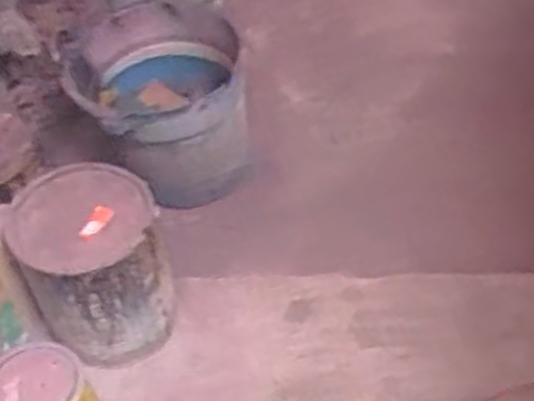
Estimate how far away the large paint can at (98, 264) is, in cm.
90.1
